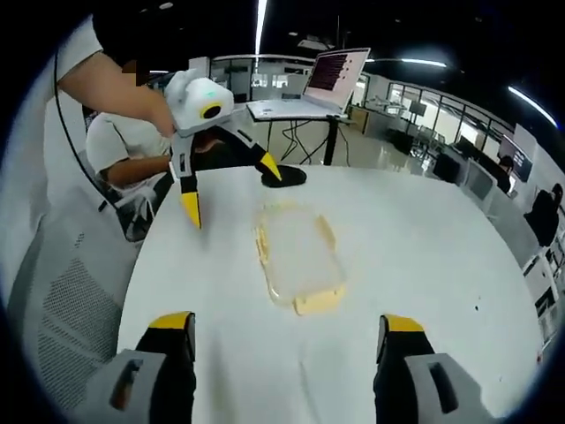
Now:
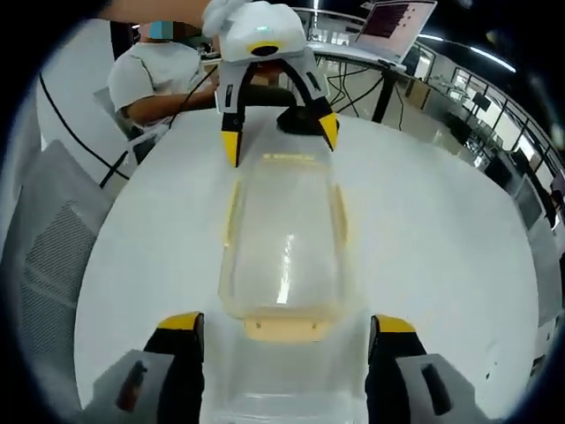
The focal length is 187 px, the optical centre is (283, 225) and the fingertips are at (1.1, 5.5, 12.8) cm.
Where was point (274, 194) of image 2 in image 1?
[281, 230]
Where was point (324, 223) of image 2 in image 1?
[319, 240]
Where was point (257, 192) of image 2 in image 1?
[269, 230]
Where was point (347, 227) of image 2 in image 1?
[334, 240]
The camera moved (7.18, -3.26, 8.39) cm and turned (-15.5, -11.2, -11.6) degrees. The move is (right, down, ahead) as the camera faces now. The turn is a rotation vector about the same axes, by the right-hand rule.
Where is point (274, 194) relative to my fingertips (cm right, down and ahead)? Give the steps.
Match in image 1: (281, 230)
Lens distortion: small
Without the rotation = (281, 230) rotated by (15.5, 11.2, 11.6) degrees = (323, 182)
Shift in x = 323 − 274 = 49 px
Pixels from centre = 323 − 283 = 40 px
Depth = (focal length × move right − pixels from centre × move ahead) ÷ shift = (187 × 7.18 − 40 × 8.39) ÷ 49 = (1342.66 − 335.6) ÷ 49 = 1007.06 ÷ 49 = 20.6 cm
Right of the camera = (x − centre x) × depth ÷ focal length = (274 − 283) × 20.6 ÷ 187 = -1.0 cm
Down from the camera = (y − centre y) × depth ÷ focal length = (194 − 225) × 20.6 ÷ 187 = -3.4 cm
From the fingertips = (right, down, depth) − fingertips = (-1.0, -3.4, 20.6) − (1.1, 5.5, 12.8) = (-2.1, -8.9, 7.8) cm
Between the fingers? no
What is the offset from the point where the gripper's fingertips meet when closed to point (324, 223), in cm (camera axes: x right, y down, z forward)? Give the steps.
Match in image 1: (319, 240)
Lens distortion: small
Without the rotation = (319, 240) rotated by (15.5, 11.2, 11.6) degrees = (361, 200)
Shift in x = 361 − 324 = 37 px
Pixels from centre = 361 − 283 = 78 px
Depth = (focal length × move right − pixels from centre × move ahead) ÷ shift = (187 × 7.18 − 78 × 8.39) ÷ 37 = (1342.66 − 654.42) ÷ 37 = 688.24 ÷ 37 = 18.6 cm
Right of the camera = (x − centre x) × depth ÷ focal length = (324 − 283) × 18.6 ÷ 187 = 4.1 cm
Down from the camera = (y − centre y) × depth ÷ focal length = (223 − 225) × 18.6 ÷ 187 = -0.2 cm
From the fingertips = (right, down, depth) − fingertips = (4.1, -0.2, 18.6) − (1.1, 5.5, 12.8) = (3.0, -5.7, 5.8) cm
Between the fingers? no
